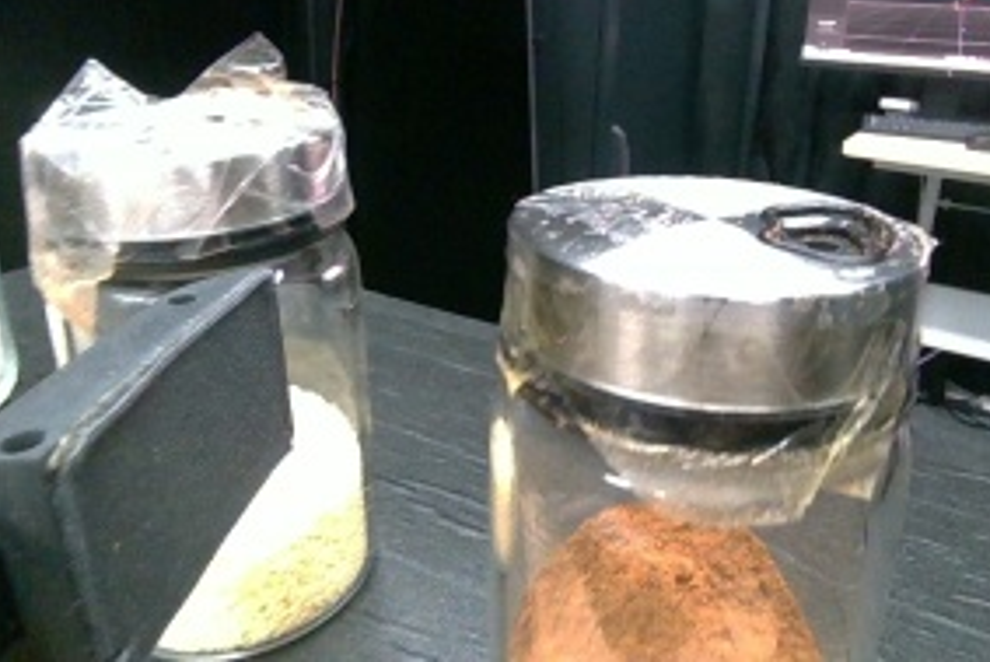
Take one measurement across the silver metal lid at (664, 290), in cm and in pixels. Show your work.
Actual span ≈ 4.7 cm
Opposite edges: (508, 279), (913, 309)
Span in pixels = sqrt((913 - 508)^2 + (309 - 279)^2) = 406 px
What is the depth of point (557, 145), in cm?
155.6
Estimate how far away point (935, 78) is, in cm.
166.6
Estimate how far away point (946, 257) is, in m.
1.723
